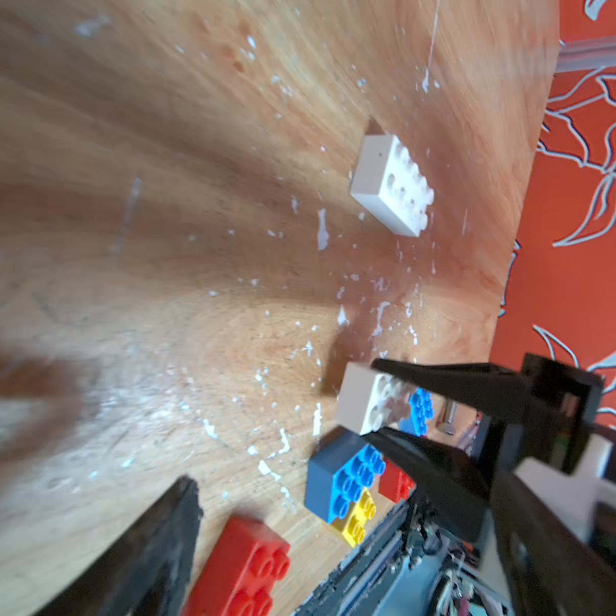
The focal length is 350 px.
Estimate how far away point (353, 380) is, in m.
0.188
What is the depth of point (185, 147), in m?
0.108
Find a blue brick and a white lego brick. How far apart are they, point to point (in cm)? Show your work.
Blue brick: at (346, 467), depth ≈ 20.8 cm
White lego brick: at (390, 189), depth ≈ 18.1 cm
Offset across the image ≈ 15.0 cm
Depth offset = 20.8 - 18.1 = 2.7 cm
Total distance = √(offset across the image² + depth offset²) = √(15.0² + 2.7²) = 15.2 cm
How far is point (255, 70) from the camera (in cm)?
12.3
